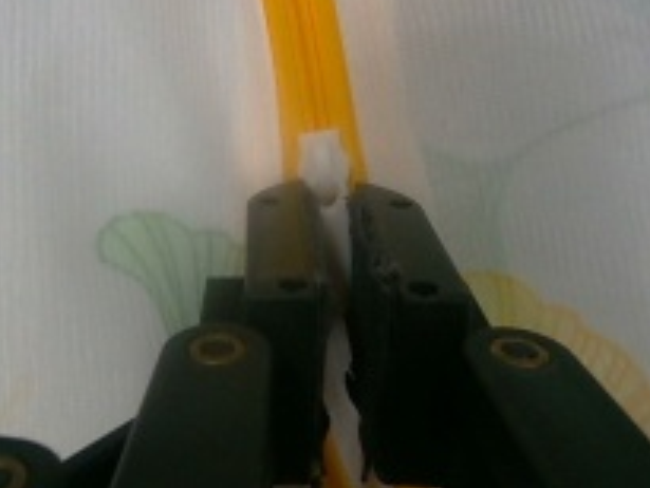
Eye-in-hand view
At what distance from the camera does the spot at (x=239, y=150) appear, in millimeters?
~107 mm.
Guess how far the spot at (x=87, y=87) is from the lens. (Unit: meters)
~0.103 m.
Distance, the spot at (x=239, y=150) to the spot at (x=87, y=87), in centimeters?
~2.6 cm.
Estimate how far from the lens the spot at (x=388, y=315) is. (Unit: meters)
~0.074 m.
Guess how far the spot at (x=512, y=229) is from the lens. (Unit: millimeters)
~112 mm.
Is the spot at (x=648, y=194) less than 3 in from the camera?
No.
